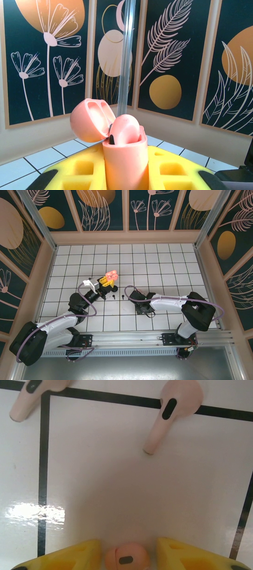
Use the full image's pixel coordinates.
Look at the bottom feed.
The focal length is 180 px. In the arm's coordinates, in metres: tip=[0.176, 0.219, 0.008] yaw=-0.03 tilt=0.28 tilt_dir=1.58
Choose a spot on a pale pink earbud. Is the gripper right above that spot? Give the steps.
Pale pink earbud: pixel (126, 561)
Spot straight below the gripper: (127, 547)
Error right in the image ~ 0.000 m
Error up in the image ~ 0.000 m
Image right, in the arm's axes = (cos(yaw), sin(yaw)) = (cos(-0.03), sin(-0.03)) = (1.000, -0.030)
Image up, in the arm's axes = (-sin(yaw), cos(yaw)) = (0.030, 1.000)
Move = error right * image right + error up * image up = 0.000 * (1.000, -0.030) + 0.000 * (0.030, 1.000) = (0.000, 0.000) m
Goal = tip + move = (0.176, 0.219) + (0.000, 0.000) = (0.176, 0.219) m
Distance to move = sqrt(0.000**2 + 0.000**2) = 0.000 m
Lined up (within 0.02 m)? 0.000 < 0.02, so yes
